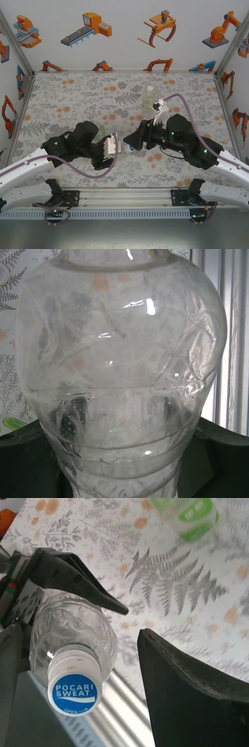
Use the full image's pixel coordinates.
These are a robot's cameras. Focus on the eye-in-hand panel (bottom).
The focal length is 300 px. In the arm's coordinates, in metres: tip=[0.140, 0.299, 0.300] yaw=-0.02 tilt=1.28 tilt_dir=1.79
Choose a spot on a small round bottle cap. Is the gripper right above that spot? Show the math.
Small round bottle cap: at (74, 691)
Spot straight below the gripper: (228, 670)
Gap right in the image ≈ -0.012 m
Gap up in the image ≈ -0.028 m
Image right, in the arm's axes = (cos(yaw), sin(yaw)) = (cos(-0.02), sin(-0.02)) = (1.000, -0.020)
Image up, in the arm's axes = (-sin(yaw), cos(yaw)) = (0.020, 1.000)
Move = gap right · image right + gap up · image up = -0.012 · (1.000, -0.020) + (-0.028) · (0.020, 1.000) = (-0.013, -0.028) m
Target = tip + move = (0.140, 0.299) + (-0.013, -0.028) = (0.127, 0.271) m
Distance to move = √((-0.013)² + (-0.028)²) = 0.031 m
Lined up (within 0.02 m)? 0.031 ≥ 0.02, so no
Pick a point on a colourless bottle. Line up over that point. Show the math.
Colourless bottle: at (70, 634)
Spot straight below the gripper: (228, 670)
Gap right in the image ≈ -0.031 m
Gap up in the image ≈ 0.007 m
Image right, in the arm's axes = (cos(yaw), sin(yaw)) = (cos(-0.02), sin(-0.02)) = (1.000, -0.020)
Image up, in the arm's axes = (-sin(yaw), cos(yaw)) = (0.020, 1.000)
Move = gap right · image right + gap up · image up = -0.031 · (1.000, -0.020) + 0.007 · (0.020, 1.000) = (-0.031, 0.008) m
Target = tip + move = (0.140, 0.299) + (-0.031, 0.008) = (0.109, 0.307) m
Distance to move = √((-0.031)² + 0.008²) = 0.032 m
Lined up before moving (within 0.02 m)? 0.032 ≥ 0.02, so no
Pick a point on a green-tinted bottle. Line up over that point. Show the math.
Green-tinted bottle: at (183, 498)
Spot straight below the gripper: (228, 670)
Gap right in the image ≈ 0.006 m, ignoring height (the point only appears left of the landing spot because of the viewpoint)
Gap up in the image ≈ 0.182 m
Image right, in the arm's axes = (cos(yaw), sin(yaw)) = (cos(-0.02), sin(-0.02)) = (1.000, -0.020)
Image up, in the arm's axes = (-sin(yaw), cos(yaw)) = (0.020, 1.000)
Move = gap right · image right + gap up · image up = 0.006 · (1.000, -0.020) + 0.182 · (0.020, 1.000) = (0.010, 0.182) m
Target = tip + move = (0.140, 0.299) + (0.010, 0.182) = (0.150, 0.481) m
Distance to move = √(0.010² + 0.182²) = 0.182 m
Lined up before moving (within 0.02 m)? 0.182 ≥ 0.02, so no
